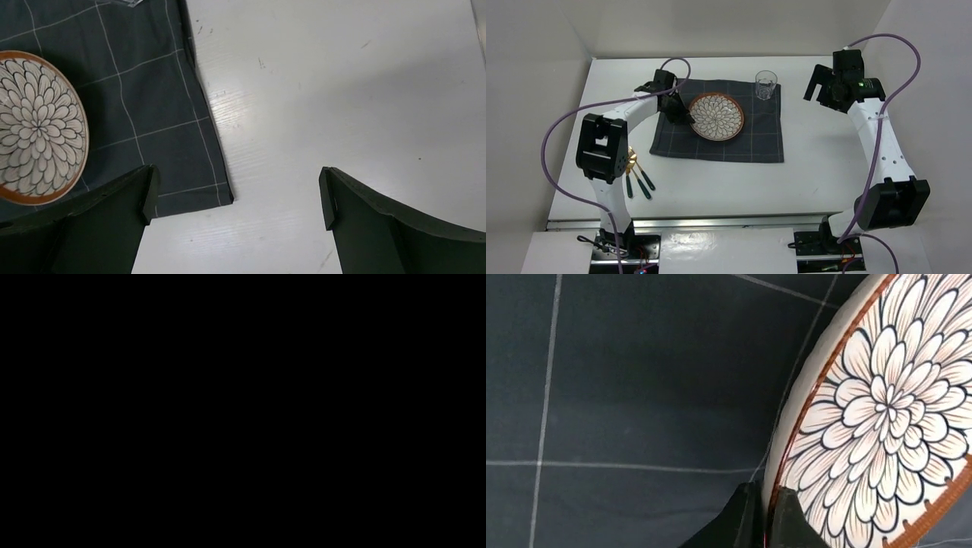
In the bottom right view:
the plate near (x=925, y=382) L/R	right
